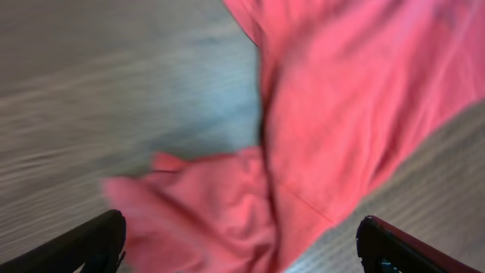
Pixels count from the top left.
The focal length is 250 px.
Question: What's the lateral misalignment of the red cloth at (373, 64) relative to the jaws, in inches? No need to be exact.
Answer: That's 4 inches right.

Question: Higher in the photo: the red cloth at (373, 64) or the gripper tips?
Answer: The red cloth at (373, 64) is higher in the photo.

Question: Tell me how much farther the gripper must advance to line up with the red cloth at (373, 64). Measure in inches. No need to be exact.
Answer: Still 6 inches.

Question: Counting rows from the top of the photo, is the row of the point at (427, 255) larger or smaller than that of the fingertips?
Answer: The row number is larger for the point at (427, 255).

